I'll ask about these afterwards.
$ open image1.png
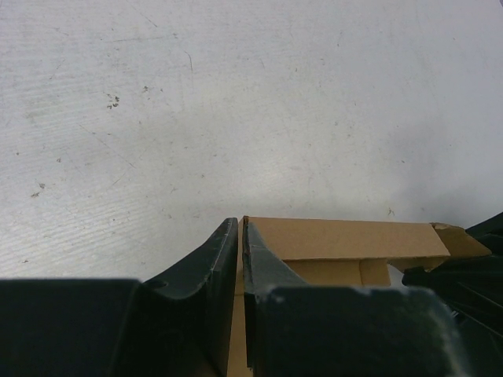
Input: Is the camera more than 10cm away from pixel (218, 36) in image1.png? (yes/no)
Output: yes
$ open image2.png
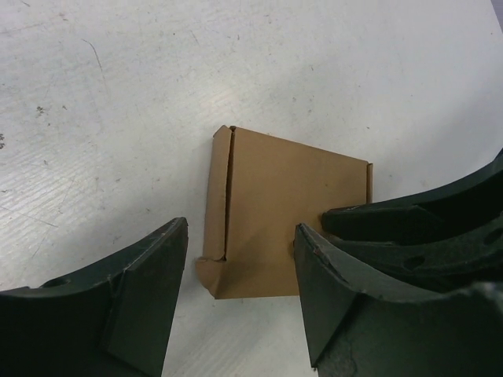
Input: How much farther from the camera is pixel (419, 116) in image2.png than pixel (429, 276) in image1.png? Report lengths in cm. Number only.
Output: 10.9
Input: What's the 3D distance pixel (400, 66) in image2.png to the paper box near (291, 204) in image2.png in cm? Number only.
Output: 23.2
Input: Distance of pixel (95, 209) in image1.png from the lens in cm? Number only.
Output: 20.2
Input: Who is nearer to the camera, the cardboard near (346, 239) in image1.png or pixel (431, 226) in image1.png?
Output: cardboard near (346, 239) in image1.png
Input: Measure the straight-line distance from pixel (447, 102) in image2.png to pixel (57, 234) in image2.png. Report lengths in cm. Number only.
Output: 42.0
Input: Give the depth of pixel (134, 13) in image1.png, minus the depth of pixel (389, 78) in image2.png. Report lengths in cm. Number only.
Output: -7.3
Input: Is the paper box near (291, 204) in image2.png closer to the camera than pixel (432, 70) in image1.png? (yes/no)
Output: yes
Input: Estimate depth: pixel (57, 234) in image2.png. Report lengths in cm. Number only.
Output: 16.3
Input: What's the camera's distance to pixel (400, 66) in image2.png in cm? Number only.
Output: 33.0
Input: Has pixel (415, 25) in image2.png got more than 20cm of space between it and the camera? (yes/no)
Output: yes
